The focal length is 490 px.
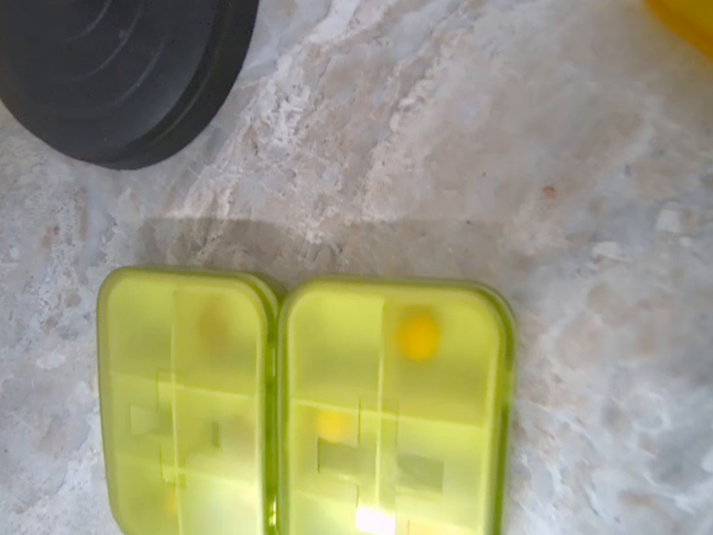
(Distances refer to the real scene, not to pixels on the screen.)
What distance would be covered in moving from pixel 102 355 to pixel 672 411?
0.610 ft

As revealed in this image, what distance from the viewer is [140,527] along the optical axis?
17.3 centimetres

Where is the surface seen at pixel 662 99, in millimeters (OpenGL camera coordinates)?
(77, 39, -126)

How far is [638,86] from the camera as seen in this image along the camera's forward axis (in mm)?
128

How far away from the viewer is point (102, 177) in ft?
0.646

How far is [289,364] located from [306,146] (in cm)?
6.6

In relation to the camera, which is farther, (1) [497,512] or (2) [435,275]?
(2) [435,275]

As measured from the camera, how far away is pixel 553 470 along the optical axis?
14.0 centimetres

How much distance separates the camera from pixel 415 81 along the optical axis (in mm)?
150

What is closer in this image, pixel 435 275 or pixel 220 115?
pixel 435 275

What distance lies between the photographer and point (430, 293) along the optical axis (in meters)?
0.131

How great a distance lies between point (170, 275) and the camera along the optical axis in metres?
0.164

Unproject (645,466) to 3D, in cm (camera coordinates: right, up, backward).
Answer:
(8.3, -5.3, -13.0)

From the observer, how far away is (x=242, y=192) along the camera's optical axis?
175 mm

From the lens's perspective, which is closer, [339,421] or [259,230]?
[339,421]

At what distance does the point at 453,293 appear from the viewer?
12.9 cm

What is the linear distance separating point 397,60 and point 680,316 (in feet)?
0.342

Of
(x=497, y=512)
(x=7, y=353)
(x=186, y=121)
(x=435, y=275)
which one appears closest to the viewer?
(x=497, y=512)

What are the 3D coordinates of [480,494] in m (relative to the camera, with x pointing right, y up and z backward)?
(0.034, -0.059, -0.127)

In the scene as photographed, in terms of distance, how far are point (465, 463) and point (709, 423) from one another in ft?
0.219

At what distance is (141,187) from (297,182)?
0.215ft

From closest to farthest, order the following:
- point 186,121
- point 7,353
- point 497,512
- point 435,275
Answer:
point 497,512
point 435,275
point 186,121
point 7,353

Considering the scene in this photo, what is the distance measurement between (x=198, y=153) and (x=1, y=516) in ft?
0.664
